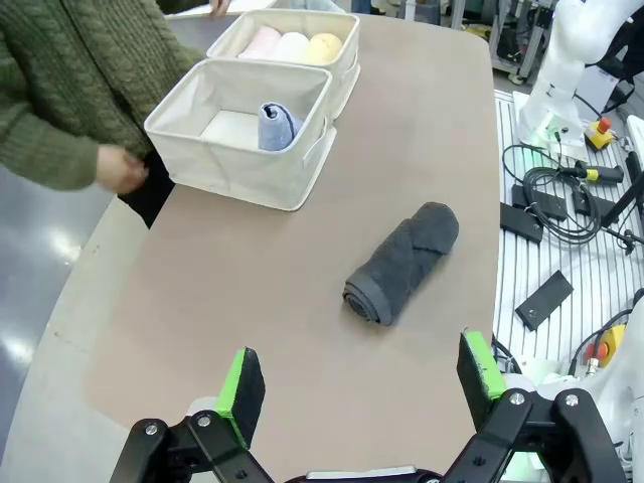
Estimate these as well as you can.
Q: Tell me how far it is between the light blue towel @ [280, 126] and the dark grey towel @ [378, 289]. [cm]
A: 24.9 cm
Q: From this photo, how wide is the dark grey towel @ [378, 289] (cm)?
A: 7.8 cm
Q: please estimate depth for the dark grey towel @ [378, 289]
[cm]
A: 45.7 cm
